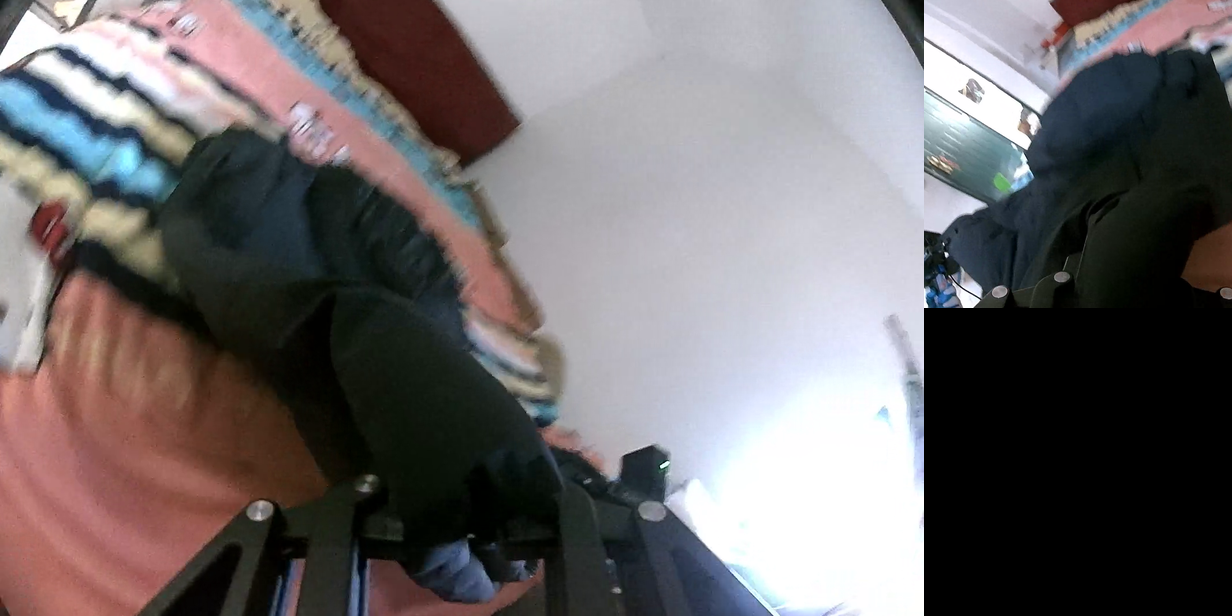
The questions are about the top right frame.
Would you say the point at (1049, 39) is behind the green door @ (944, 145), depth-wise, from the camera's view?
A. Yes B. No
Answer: B. No
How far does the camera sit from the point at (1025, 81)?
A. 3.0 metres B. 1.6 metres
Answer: B. 1.6 metres
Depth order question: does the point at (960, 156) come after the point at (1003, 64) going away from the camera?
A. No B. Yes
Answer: B. Yes
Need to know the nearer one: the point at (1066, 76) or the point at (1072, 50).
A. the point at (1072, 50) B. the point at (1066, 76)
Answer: B. the point at (1066, 76)
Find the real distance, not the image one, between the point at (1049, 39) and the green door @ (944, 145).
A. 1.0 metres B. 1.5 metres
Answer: B. 1.5 metres
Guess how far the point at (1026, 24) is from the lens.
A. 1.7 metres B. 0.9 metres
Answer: A. 1.7 metres
